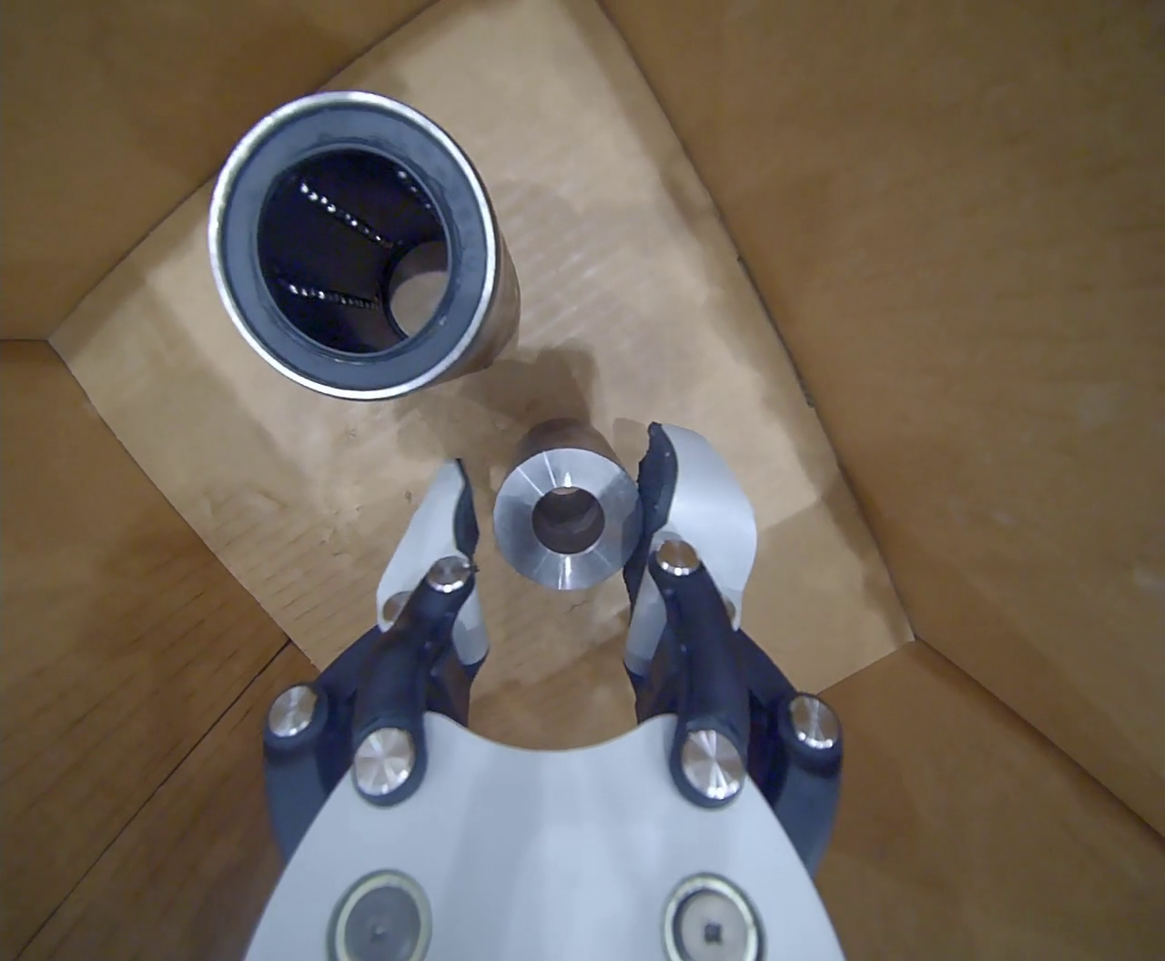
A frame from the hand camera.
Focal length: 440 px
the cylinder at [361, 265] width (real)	5 cm
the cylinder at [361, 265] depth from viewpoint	12 cm
